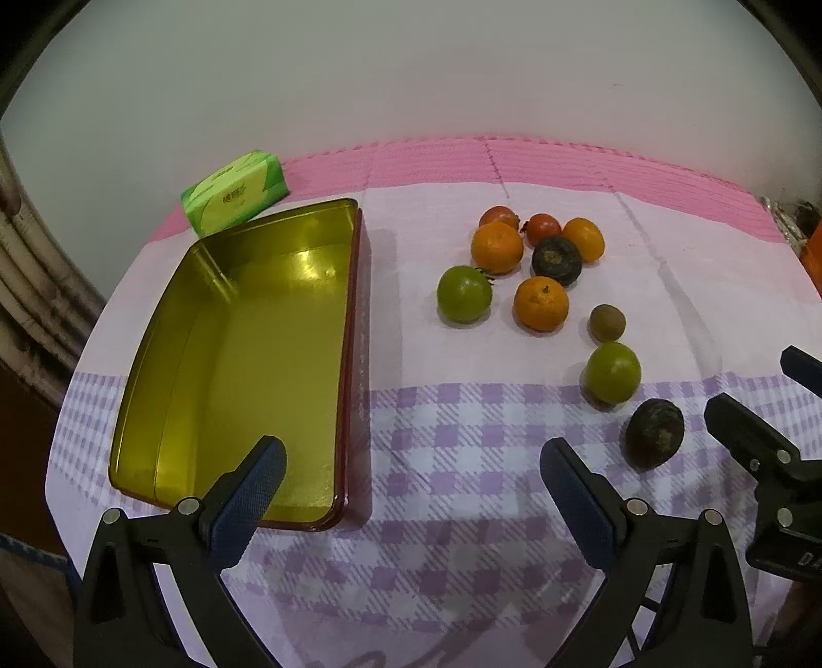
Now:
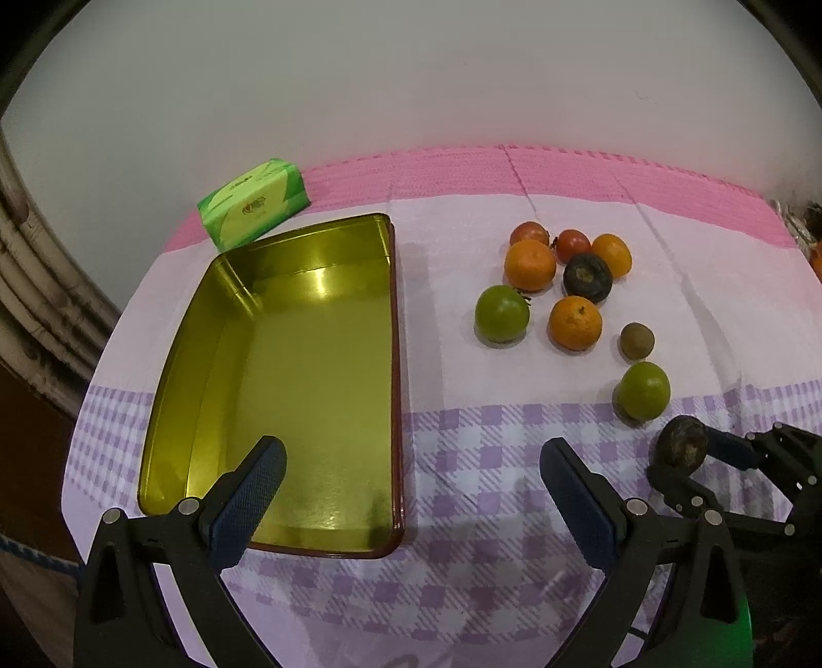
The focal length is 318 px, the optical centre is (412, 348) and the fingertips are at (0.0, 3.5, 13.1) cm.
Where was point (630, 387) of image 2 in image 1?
[597, 368]
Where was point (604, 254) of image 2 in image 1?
[574, 237]
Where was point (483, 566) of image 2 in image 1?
[436, 549]
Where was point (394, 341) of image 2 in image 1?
[348, 323]
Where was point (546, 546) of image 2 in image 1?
[504, 531]
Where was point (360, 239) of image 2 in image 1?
[330, 224]
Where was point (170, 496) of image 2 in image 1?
[140, 475]
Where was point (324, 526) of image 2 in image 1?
[281, 502]
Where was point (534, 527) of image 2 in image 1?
[491, 510]
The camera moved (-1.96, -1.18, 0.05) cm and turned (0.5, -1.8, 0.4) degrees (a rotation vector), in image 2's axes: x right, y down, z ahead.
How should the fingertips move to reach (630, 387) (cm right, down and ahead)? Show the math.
In image 1: (597, 368)
Lens distortion: too large to triangulate
Estimated depth ≈ 15.6 cm
Right of the camera ≈ 13.0 cm
Down from the camera ≈ 2.3 cm
Offset = (right, down, depth) − fingertips = (13.0, 2.3, 15.6) − (0.0, 3.5, 13.1) = (13.0, -1.2, 2.5) cm
Between the fingers? no
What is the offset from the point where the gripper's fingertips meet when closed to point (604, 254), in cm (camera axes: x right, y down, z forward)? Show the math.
In image 1: (574, 237)
Lens distortion: too large to triangulate
Estimated depth ≈ 21.7 cm
Right of the camera ≈ 15.7 cm
Down from the camera ≈ -7.7 cm
Offset = (right, down, depth) − fingertips = (15.7, -7.7, 21.7) − (0.0, 3.5, 13.1) = (15.7, -11.2, 8.6) cm
Between the fingers? no
